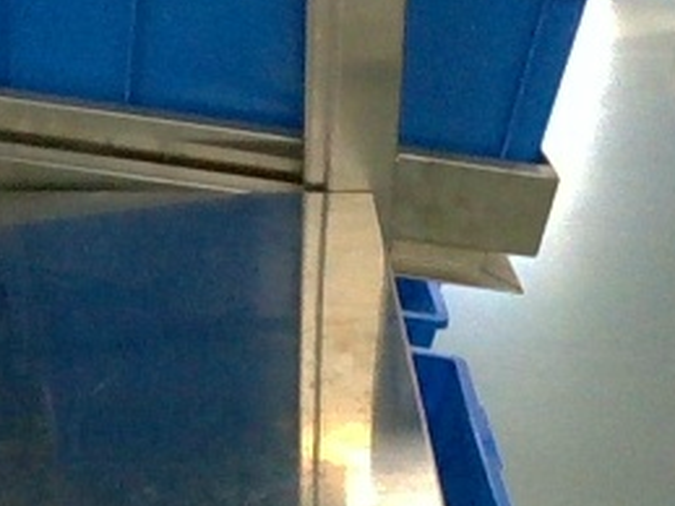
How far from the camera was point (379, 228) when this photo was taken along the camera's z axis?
707mm

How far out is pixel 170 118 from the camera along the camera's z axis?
2.601 ft

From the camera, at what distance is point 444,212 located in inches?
32.68

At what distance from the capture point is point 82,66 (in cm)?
80.3

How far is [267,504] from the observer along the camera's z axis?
0.44 m

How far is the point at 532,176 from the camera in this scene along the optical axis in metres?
0.82

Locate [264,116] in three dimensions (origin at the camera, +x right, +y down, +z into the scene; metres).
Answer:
(-0.058, -0.104, 0.824)

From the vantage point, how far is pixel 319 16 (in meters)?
0.71

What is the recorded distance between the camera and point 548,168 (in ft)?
2.73

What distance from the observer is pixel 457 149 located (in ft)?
2.77

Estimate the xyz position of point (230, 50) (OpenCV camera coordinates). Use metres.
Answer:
(-0.082, -0.150, 0.802)

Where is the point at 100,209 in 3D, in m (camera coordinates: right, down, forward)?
(-0.166, -0.029, 0.726)
